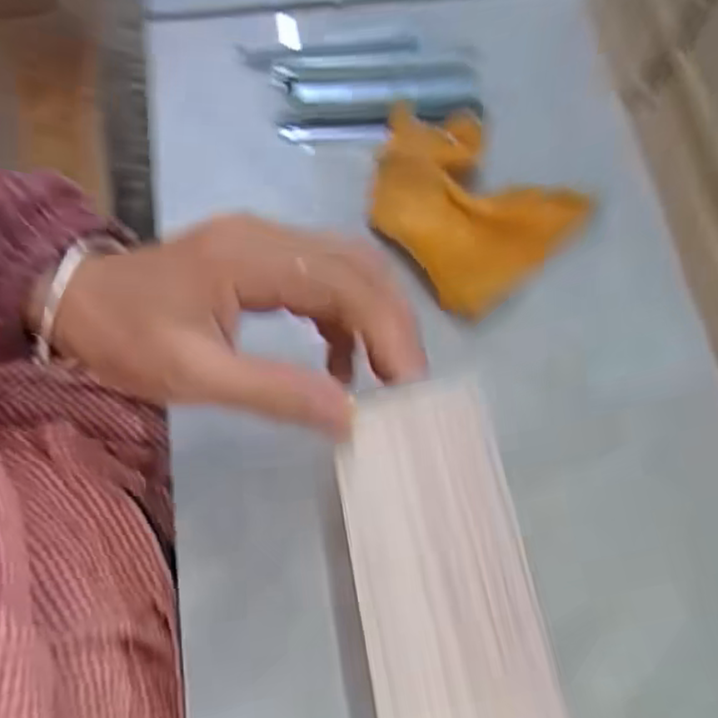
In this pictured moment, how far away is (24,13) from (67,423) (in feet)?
1.88

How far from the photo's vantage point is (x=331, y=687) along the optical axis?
0.961 ft

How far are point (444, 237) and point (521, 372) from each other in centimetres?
8.4

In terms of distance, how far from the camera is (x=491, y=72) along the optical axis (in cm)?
44.8

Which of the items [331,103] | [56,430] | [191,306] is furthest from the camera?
[331,103]

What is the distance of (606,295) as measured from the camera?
37.0 centimetres

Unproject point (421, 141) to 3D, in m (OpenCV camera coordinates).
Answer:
(0.037, -0.127, 0.382)

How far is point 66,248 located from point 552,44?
1.147 ft

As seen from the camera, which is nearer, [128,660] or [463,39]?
[128,660]

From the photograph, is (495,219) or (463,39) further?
(463,39)

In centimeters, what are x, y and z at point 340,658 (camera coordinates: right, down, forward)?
(-0.8, 13.5, 29.5)

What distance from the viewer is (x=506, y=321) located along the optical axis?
1.185 ft

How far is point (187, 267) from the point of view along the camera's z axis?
0.711ft

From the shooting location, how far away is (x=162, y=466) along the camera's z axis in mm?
356

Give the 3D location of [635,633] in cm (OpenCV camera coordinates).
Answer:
(12.8, 12.7, 30.5)

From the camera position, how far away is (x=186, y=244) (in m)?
0.22

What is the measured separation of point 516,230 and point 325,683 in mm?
250

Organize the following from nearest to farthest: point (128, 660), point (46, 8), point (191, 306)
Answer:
point (191, 306) < point (128, 660) < point (46, 8)

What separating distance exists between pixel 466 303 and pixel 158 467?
189 mm

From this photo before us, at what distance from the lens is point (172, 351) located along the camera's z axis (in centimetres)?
21.8

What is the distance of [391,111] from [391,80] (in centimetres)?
4.0

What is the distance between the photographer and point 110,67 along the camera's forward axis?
3.806ft
